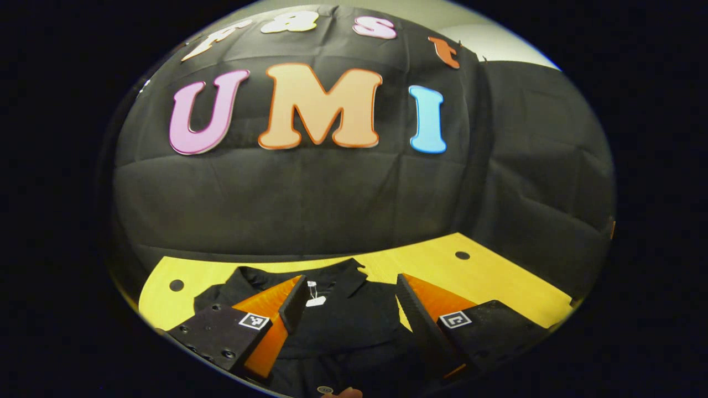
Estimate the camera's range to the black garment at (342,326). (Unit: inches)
Depth: 9.6 inches.
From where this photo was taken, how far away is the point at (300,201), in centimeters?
It's about 48.1 centimeters away.
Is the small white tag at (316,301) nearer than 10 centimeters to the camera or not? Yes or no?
No
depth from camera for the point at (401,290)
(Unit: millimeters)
Roughly 120 millimeters.
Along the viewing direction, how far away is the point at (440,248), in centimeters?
Roughly 51.8 centimeters.
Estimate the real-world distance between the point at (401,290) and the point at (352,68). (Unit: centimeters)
Around 58.0 centimeters, point to point.
